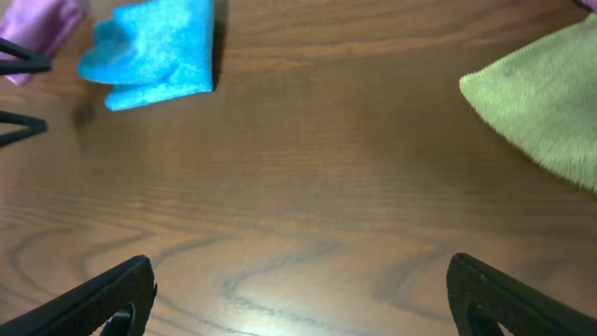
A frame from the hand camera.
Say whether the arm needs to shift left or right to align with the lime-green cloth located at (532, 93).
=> Going by the photo, right.
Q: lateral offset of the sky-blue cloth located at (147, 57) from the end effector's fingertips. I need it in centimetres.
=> From here, 16.4 cm left.
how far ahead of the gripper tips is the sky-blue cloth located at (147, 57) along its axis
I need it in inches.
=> 10.9 in more.
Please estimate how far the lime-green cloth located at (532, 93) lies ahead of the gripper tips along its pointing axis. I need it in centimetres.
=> Roughly 15.1 cm ahead of the tips.
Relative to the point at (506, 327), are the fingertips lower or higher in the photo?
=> The fingertips are higher in the photo.
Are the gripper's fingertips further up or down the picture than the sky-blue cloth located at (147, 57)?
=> The gripper's fingertips are further down in the picture.
